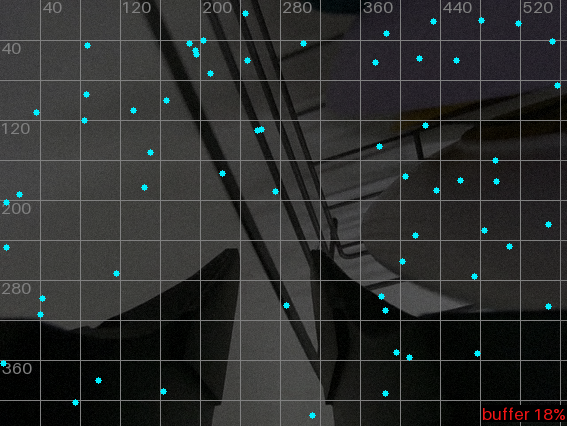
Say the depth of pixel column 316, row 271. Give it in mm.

115

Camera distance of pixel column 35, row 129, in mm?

220

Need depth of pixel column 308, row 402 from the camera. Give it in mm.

350

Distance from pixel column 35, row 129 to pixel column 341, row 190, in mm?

203

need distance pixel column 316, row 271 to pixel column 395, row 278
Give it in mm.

175

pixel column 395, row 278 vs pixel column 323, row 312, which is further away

pixel column 395, row 278

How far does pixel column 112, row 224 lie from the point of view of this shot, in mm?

253

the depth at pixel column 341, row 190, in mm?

236

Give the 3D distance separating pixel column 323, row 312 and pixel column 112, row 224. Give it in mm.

211

